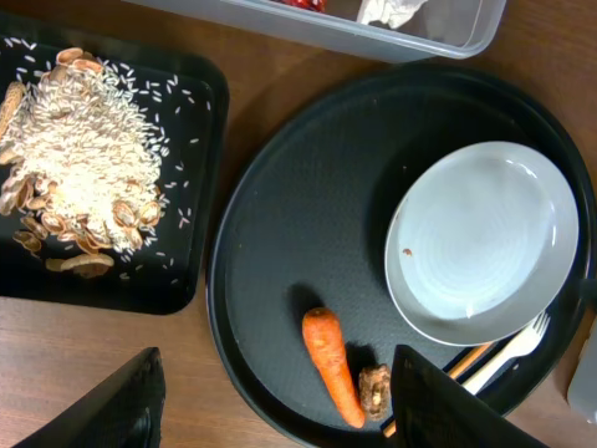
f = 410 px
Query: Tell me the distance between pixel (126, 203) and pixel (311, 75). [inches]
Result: around 6.9 in
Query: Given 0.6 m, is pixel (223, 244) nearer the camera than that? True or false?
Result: true
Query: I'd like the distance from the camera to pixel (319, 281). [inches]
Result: around 14.0 in
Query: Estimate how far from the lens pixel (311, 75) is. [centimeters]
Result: around 32.2 cm
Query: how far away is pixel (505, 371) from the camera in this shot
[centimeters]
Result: around 41.4 cm
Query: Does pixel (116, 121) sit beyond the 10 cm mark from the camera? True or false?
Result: true
